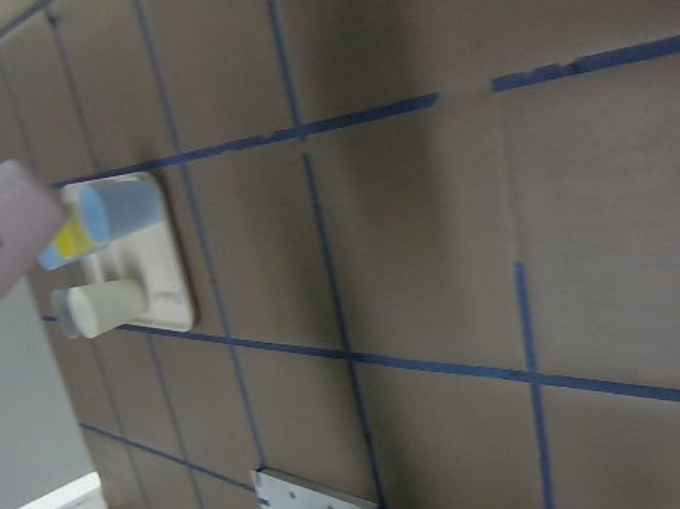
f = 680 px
(1) How far away does the light blue cup sit from the point where this was shot? Round it.
Solution: From the lens, the light blue cup is about 84 cm away.
(2) I'm curious how wide the light blue cup is. Round it.
Solution: The light blue cup measures 7 cm across.
(3) Need the light blue cup's length. Round it.
Solution: The longest visible dimension of the light blue cup is 10 cm.
